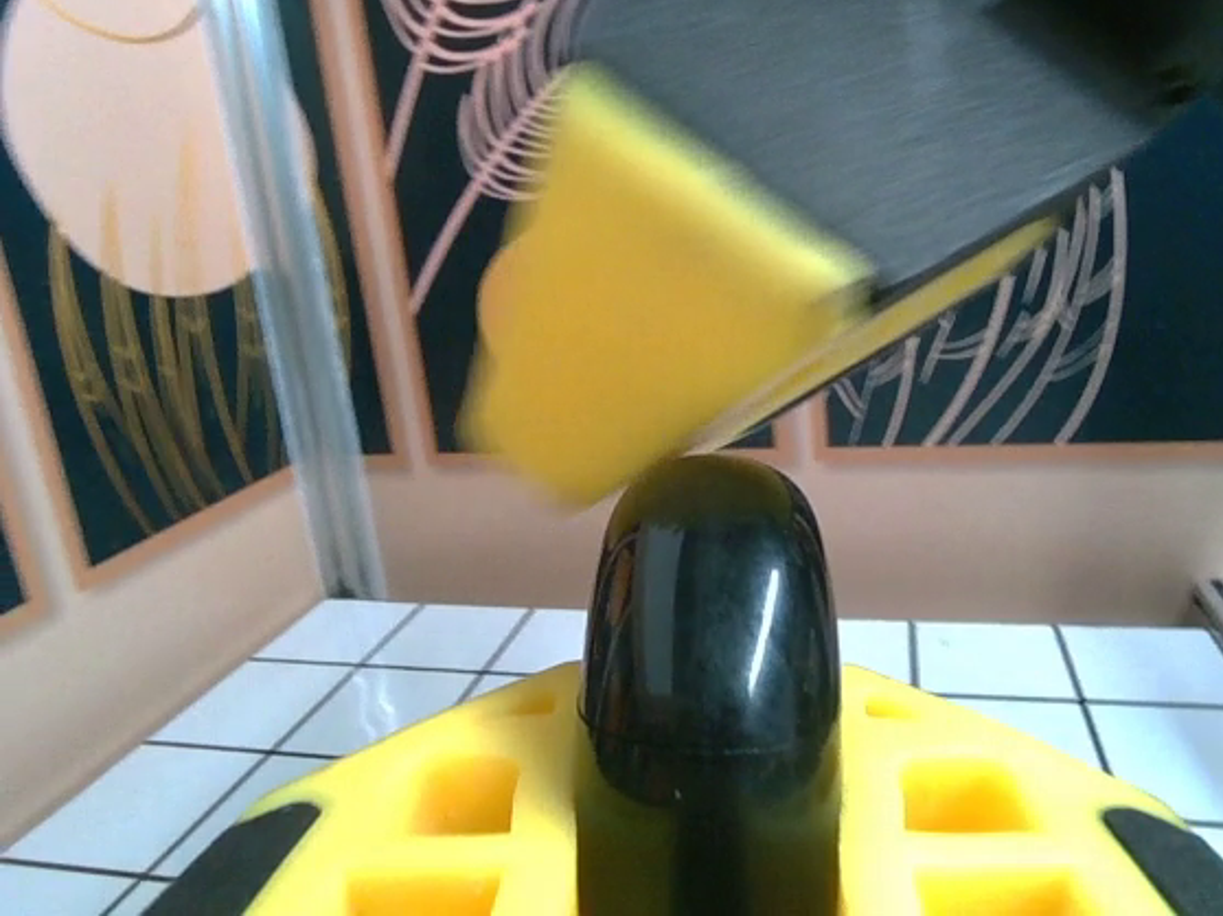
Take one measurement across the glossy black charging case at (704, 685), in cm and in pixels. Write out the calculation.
Real span ~ 2.1 cm
Edges: (579, 685), (840, 685)
Apparent span = 840 - 579 = 261 px
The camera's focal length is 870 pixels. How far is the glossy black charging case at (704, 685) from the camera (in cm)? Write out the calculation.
Depth = focal length * real span / apparent span = 870 * 2.1 / 261 = 7.0 cm
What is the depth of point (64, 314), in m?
0.561
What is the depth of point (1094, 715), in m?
0.514
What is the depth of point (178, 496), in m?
0.646
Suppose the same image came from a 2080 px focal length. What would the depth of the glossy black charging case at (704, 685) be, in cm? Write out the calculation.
Depth = focal length * real span / apparent span = 2080 * 2.1 / 261 = 16.7 cm
